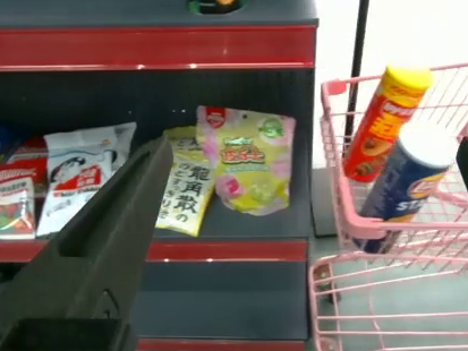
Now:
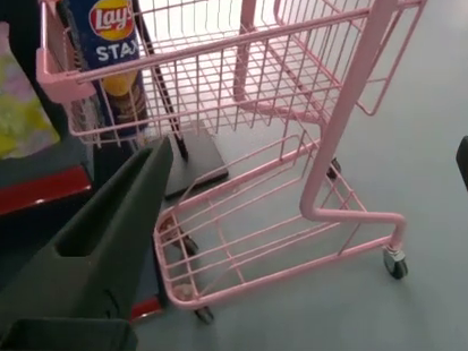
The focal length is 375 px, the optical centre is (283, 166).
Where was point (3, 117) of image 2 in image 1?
[259, 186]
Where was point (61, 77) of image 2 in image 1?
[368, 223]
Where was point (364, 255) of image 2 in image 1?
out of view
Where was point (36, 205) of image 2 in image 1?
[259, 261]
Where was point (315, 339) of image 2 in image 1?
out of view
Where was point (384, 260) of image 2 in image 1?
out of view
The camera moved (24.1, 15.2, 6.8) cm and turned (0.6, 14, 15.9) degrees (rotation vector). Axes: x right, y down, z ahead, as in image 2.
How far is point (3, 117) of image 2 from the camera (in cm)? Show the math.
In image 1: (259, 186)
Lens distortion: small
With the camera's turn undone = (259, 186) rotated by (-0.6, -14, -15.9) degrees = (172, 210)
Disparity in x = 172 − 3 = 169 px
Pixels from centre = 172 − 283 = -111 px
Depth = (focal length × move right − pixels from centre × move ahead) ÷ disparity = (375 × 24.1 − (-111) × 6.8) ÷ 169 = (9037.5 − (-754.8)) ÷ 169 = 9792.3 ÷ 169 = 57.9 cm
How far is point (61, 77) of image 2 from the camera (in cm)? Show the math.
In image 1: (368, 223)
Lens distortion: small
With the camera's turn undone = (368, 223) rotated by (-0.6, -14, -15.9) degrees = (289, 213)
Disparity in x = 289 − 61 = 228 px
Pixels from centre = 289 − 283 = 6 px
Depth = (focal length × move right − pixels from centre × move ahead) ÷ disparity = (375 × 24.1 − 6 × 6.8) ÷ 228 = (9037.5 − 40.8) ÷ 228 = 8996.7 ÷ 228 = 39.5 cm
